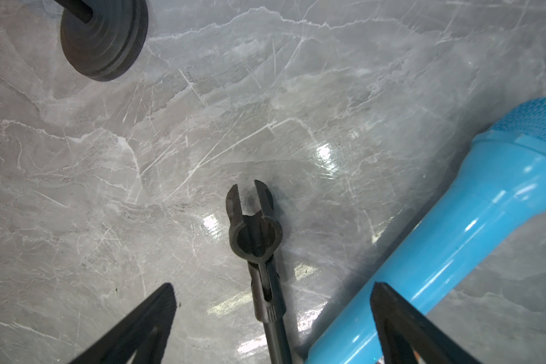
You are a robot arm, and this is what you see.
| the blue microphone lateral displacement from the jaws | right by 12cm |
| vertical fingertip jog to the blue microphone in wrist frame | up by 4cm |
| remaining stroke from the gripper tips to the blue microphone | 3cm |
